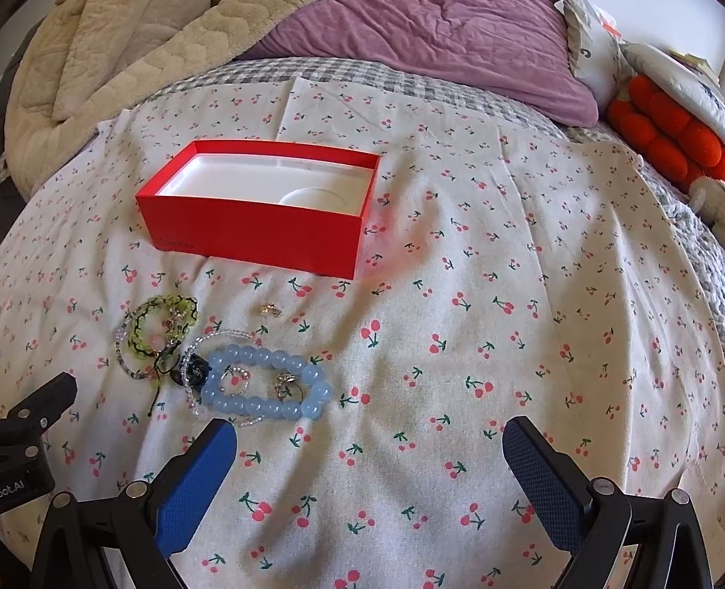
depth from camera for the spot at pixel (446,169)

around 12.1 inches

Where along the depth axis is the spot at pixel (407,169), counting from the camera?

around 12.0 inches

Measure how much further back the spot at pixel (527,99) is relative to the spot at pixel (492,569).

around 15.6 inches

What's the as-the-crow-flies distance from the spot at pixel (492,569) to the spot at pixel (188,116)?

around 22.7 inches

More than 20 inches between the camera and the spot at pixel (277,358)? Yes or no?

no

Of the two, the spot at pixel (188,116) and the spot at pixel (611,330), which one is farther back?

the spot at pixel (188,116)

